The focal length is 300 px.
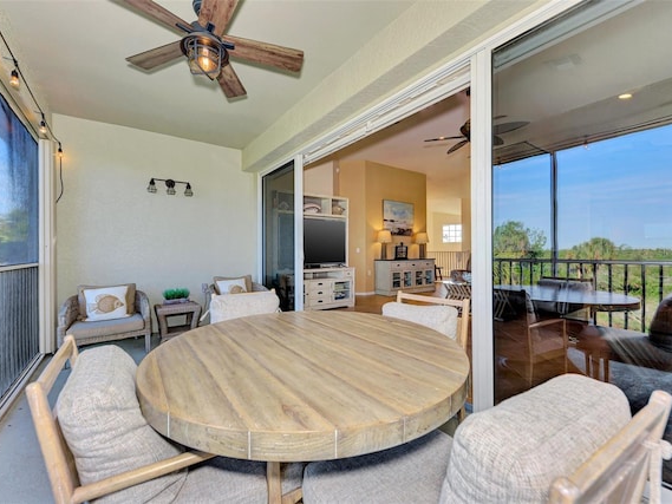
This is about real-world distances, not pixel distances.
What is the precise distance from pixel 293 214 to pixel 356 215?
306 centimetres

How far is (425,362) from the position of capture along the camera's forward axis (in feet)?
3.63

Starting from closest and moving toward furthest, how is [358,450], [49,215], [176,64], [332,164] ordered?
1. [358,450]
2. [176,64]
3. [49,215]
4. [332,164]

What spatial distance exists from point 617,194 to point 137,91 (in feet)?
13.4

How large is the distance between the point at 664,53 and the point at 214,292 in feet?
14.5

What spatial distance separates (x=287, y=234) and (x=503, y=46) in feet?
10.5

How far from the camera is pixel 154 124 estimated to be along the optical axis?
3.89 m

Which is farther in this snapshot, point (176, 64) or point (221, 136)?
point (221, 136)

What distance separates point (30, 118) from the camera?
2.78 meters

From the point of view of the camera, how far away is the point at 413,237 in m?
8.15

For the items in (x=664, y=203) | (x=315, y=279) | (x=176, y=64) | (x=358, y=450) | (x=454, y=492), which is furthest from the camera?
(x=315, y=279)

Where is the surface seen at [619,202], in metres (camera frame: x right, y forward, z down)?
(1.56, 1.75, -0.27)

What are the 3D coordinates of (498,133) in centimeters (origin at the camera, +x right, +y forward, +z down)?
(98, 189, -72)

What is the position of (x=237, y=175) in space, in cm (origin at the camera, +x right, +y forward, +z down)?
(-165, 496, -128)

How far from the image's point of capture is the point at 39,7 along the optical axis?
1.98 m

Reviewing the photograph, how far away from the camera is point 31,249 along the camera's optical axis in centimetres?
295

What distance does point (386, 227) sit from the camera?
7458mm

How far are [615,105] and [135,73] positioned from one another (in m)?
3.72

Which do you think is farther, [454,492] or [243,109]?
[243,109]

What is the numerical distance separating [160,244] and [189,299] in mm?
897

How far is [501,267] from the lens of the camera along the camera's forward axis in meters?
1.91

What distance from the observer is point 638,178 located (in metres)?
1.71
